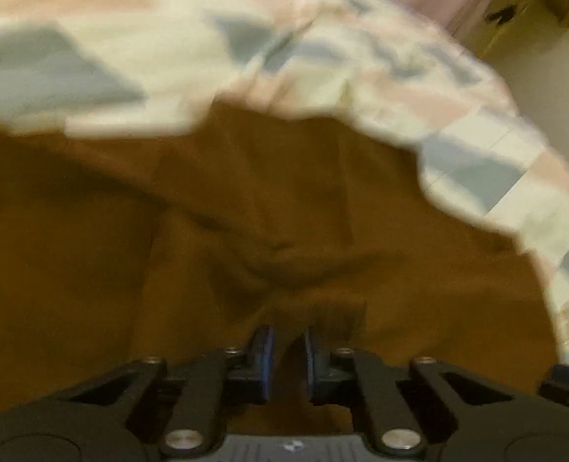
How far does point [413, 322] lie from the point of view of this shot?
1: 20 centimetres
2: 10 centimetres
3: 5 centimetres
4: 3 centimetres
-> 1: 20 centimetres
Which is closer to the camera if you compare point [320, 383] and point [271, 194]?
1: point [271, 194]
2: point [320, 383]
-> 2: point [320, 383]
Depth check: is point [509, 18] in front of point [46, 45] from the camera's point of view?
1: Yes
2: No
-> 2: No
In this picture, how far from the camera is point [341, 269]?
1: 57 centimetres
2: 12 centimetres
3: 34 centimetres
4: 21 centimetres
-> 4: 21 centimetres
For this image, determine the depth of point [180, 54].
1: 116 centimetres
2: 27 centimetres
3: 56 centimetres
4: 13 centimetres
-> 2: 27 centimetres
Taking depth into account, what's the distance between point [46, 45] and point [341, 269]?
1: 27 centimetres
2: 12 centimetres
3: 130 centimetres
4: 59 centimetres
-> 1: 27 centimetres
